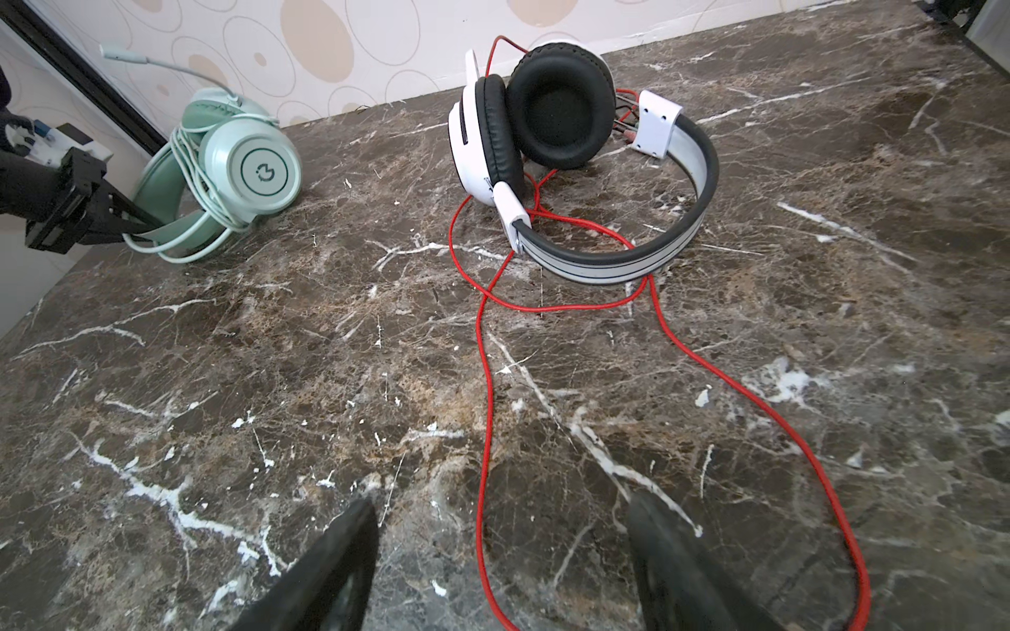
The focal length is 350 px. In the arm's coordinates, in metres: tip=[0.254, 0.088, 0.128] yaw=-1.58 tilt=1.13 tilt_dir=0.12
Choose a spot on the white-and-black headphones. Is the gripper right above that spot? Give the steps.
White-and-black headphones: at (548, 116)
Where the gripper would land: (563, 552)
Offset right in the image: about 0.029 m, after correcting for the viewing angle (in raw pixels, the point is left of the landing spot)
Offset up in the image: about 0.307 m
Image right, in the arm's axes = (cos(yaw), sin(yaw)) = (cos(-1.58), sin(-1.58)) = (-0.009, -1.000)
Image up, in the arm's axes = (-sin(yaw), cos(yaw)) = (1.000, -0.009)
Move = offset right * image right + offset up * image up = 0.029 * (-0.009, -1.000) + 0.307 * (1.000, -0.009) = (0.307, -0.032) m
Goal = tip + move = (0.254, 0.088) + (0.307, -0.032) = (0.561, 0.056) m
Length of the move = sqrt(0.307^2 + (-0.032)^2) = 0.309 m
Lined up (within 0.02 m)? 0.309 >= 0.02, so no
